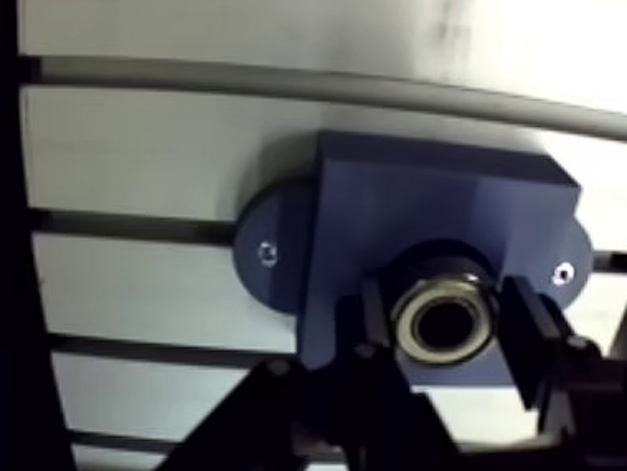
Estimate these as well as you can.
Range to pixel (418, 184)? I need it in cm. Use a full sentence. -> From the look of it, pixel (418, 184) is 16.6 centimetres from the camera.
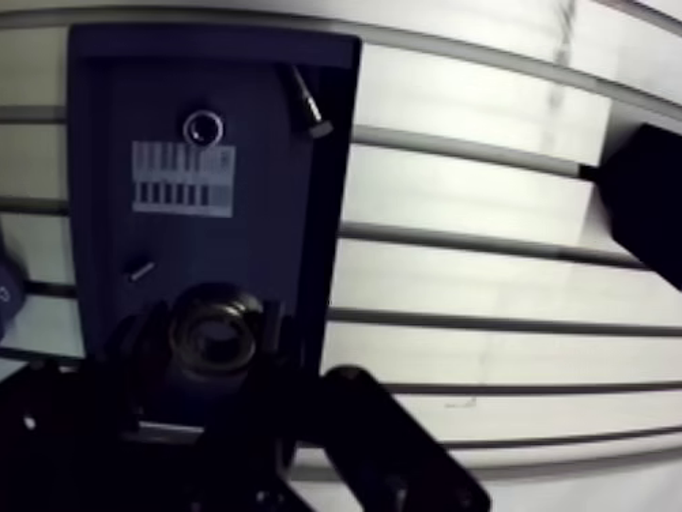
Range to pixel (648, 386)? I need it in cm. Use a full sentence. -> From the look of it, pixel (648, 386) is 35.2 centimetres from the camera.
